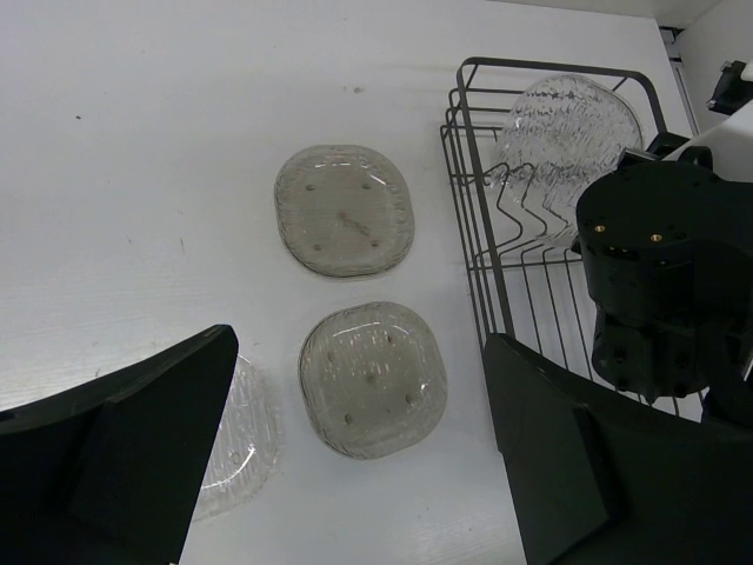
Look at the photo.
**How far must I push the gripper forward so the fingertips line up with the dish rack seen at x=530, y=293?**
Approx. 25.5 centimeters

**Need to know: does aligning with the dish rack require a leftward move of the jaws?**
No

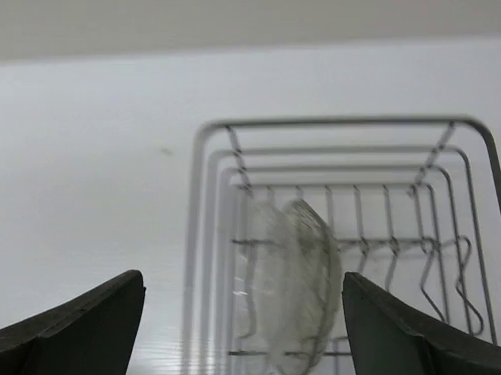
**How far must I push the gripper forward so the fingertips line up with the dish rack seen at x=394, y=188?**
Approx. 23.6 centimeters

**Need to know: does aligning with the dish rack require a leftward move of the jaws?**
No

